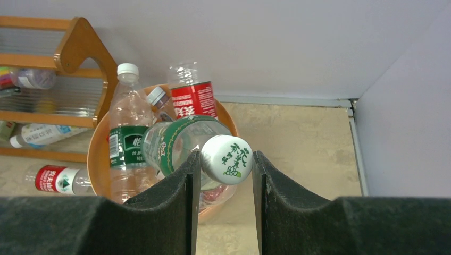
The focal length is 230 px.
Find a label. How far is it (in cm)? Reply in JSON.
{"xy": [193, 100], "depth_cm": 29.6}
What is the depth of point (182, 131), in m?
0.168
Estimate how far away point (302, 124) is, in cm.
64.0
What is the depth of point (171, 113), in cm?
39.5
